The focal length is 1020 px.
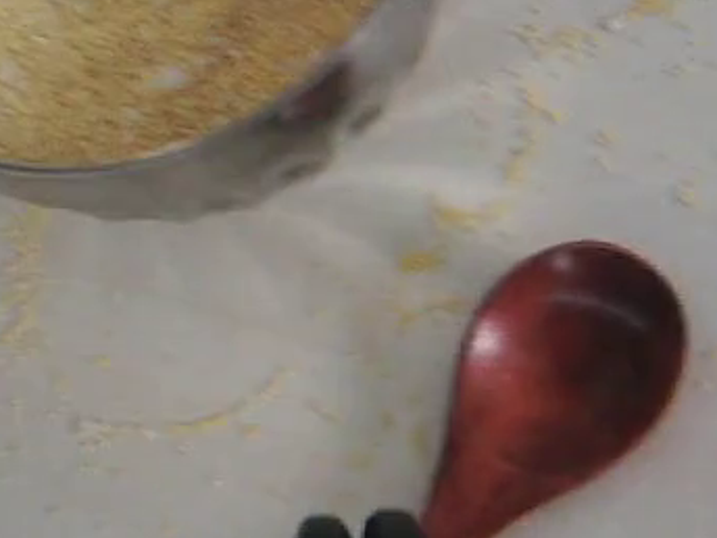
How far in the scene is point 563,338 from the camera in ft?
0.70

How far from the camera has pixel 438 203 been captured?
244 millimetres

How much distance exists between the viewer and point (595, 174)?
0.778 feet

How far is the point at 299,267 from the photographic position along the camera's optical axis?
24.7 centimetres

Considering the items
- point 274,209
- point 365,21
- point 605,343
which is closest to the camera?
point 365,21

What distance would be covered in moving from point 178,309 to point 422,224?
0.208 ft

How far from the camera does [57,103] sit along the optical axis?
0.716 ft

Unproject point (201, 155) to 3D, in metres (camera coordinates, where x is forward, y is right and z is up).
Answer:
(0.189, -0.029, 0.021)

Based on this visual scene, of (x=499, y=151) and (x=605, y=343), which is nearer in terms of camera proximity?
(x=605, y=343)

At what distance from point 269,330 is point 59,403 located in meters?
0.06

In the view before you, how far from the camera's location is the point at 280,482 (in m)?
0.23

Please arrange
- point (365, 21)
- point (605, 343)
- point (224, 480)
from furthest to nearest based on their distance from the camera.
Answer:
point (224, 480)
point (605, 343)
point (365, 21)

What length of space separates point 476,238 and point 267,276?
0.05 metres

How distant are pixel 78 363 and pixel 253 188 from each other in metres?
0.08

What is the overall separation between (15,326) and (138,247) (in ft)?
0.12

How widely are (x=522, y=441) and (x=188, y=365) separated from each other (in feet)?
0.28

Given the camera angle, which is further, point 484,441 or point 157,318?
point 157,318

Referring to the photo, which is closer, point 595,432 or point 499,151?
point 595,432

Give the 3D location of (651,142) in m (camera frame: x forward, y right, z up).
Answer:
(0.237, 0.067, 0.029)

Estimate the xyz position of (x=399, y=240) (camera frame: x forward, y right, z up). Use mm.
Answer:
(243, 10, 7)

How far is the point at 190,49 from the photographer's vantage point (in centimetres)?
22.3

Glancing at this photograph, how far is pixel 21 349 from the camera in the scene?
259 millimetres

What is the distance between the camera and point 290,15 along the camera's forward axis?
22.2 cm
